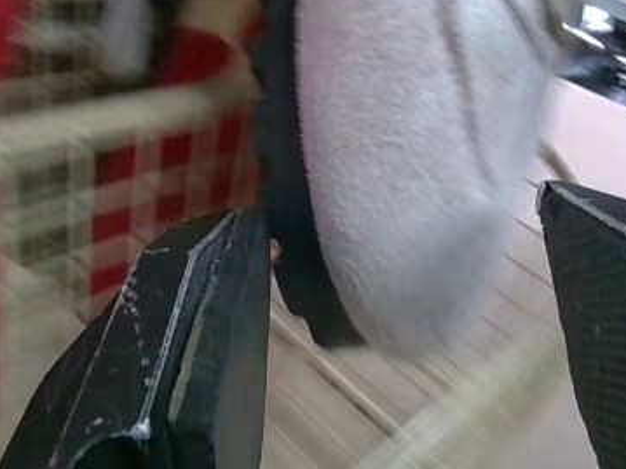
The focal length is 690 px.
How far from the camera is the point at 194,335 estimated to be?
2.63 inches

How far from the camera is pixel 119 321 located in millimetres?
68

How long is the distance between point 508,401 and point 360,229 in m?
0.233

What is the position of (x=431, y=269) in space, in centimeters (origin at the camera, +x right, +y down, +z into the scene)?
(1.7, 0.5, 10.0)

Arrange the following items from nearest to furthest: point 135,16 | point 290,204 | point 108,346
1. point 108,346
2. point 290,204
3. point 135,16

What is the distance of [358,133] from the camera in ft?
0.306

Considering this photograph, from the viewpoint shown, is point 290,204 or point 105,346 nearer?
point 105,346

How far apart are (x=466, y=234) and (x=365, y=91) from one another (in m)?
0.026

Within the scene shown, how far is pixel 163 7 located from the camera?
0.645 feet

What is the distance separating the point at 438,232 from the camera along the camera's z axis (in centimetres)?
9.8

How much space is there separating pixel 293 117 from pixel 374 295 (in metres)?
0.027

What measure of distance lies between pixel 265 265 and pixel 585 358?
4.3cm

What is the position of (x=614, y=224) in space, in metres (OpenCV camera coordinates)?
(0.035, -0.001, 0.079)

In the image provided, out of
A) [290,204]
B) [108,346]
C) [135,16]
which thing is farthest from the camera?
[135,16]

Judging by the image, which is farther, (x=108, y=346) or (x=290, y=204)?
(x=290, y=204)

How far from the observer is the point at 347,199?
0.094m

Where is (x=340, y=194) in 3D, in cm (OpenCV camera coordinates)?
(0.4, -0.6, 9.4)

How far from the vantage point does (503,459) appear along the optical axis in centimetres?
27.7

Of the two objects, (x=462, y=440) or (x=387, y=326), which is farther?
(x=462, y=440)

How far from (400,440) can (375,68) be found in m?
0.210

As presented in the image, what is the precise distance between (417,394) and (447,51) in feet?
0.736

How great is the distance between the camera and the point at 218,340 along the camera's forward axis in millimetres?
68

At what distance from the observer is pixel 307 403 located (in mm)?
280
